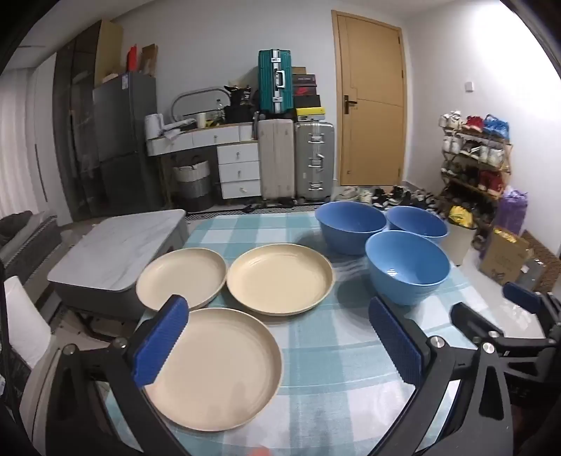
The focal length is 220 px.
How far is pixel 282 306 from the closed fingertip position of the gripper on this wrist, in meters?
0.245

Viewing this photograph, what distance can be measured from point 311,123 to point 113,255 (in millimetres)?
1660

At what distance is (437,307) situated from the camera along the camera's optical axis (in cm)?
31.5

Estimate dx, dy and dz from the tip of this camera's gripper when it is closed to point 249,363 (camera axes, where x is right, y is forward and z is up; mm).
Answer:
(-40, 124, -145)

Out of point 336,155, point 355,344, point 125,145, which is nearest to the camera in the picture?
point 355,344

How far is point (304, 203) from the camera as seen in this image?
1.897 metres

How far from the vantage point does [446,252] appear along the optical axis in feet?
3.417

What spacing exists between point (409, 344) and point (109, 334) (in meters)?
1.121

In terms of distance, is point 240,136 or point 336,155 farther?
point 336,155

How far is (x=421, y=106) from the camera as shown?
1.752 metres

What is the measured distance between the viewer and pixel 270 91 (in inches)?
58.08

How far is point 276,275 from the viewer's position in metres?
0.430

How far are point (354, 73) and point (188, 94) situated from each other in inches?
69.25

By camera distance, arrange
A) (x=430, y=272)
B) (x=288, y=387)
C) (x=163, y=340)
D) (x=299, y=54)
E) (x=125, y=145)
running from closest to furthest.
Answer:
(x=163, y=340) < (x=288, y=387) < (x=430, y=272) < (x=125, y=145) < (x=299, y=54)

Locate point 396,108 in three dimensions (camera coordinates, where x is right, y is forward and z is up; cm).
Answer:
(139.1, 196.0, 147.2)

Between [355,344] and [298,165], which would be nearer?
[355,344]

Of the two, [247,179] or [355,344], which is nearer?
[355,344]

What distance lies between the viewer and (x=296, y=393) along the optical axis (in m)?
0.220

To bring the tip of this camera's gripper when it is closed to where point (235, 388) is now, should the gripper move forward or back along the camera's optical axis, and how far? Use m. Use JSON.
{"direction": "forward", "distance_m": 0.091}

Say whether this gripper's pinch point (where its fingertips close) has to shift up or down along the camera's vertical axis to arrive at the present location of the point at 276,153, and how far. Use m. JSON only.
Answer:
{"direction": "up", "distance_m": 0.692}

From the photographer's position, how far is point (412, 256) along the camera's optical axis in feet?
1.276

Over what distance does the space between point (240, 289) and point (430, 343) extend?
1.147ft

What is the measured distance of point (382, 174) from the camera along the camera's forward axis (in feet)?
7.777

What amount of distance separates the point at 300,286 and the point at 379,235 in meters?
0.185

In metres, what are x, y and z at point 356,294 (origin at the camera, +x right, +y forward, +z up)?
(0.145, 0.374, -0.115)

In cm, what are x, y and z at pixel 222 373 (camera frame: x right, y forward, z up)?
(-7.7, 24.0, -19.1)

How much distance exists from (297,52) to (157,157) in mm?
1778
